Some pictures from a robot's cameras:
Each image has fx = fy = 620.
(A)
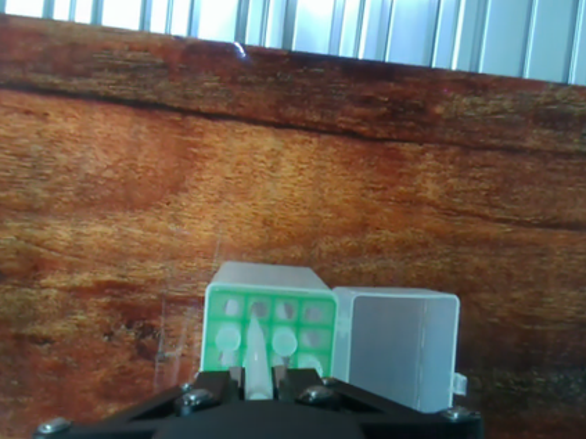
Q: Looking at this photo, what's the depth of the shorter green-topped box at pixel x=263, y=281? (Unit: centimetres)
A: It's 44.0 cm away.
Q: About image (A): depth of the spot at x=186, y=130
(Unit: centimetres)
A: Depth: 52.4 cm.
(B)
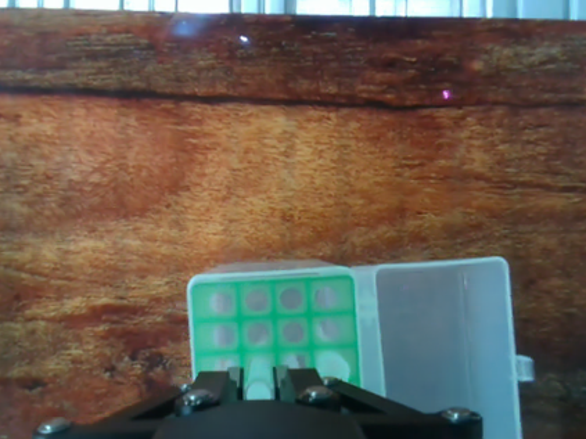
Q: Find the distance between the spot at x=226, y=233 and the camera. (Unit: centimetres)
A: It's about 45.0 cm away.
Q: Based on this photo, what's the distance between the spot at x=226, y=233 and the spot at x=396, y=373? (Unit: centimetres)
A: 15.2 cm
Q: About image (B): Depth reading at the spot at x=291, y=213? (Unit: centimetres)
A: 45.1 cm or so.
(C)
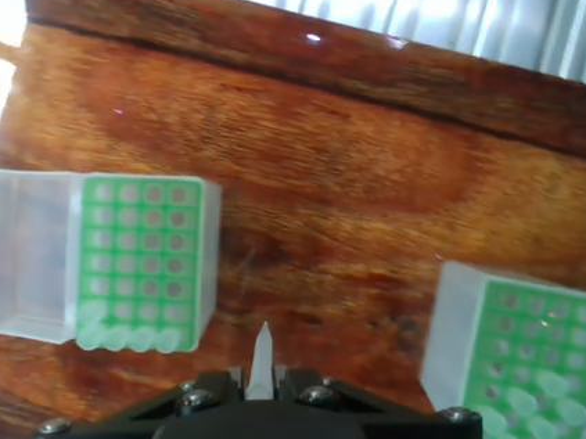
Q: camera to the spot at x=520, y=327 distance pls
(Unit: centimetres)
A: Depth: 45.2 cm.
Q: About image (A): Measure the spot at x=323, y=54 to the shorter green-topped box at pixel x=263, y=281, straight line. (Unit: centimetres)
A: Approximately 20.8 cm.
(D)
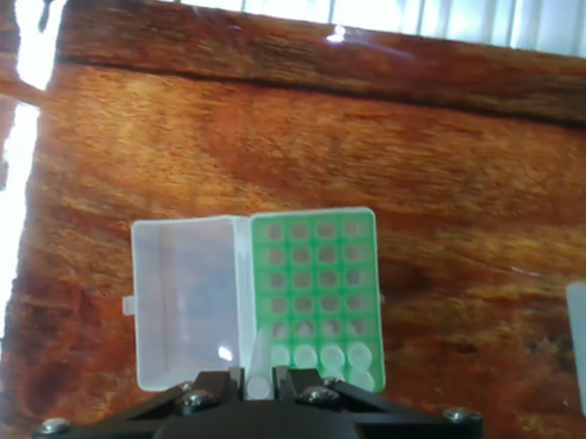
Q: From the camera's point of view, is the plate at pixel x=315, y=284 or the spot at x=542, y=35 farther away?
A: I think the spot at x=542, y=35.
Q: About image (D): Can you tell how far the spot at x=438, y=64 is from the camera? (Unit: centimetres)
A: It's roughly 56.1 cm from the lens.
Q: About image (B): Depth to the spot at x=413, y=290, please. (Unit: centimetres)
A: It's about 42.8 cm away.
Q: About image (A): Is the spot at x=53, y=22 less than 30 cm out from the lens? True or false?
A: false
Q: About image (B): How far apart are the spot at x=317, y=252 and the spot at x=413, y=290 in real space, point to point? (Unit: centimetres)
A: About 7.2 cm apart.
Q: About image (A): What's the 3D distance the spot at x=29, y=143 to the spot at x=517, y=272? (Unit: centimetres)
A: ~43.0 cm
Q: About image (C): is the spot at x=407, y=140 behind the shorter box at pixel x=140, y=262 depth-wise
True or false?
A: true
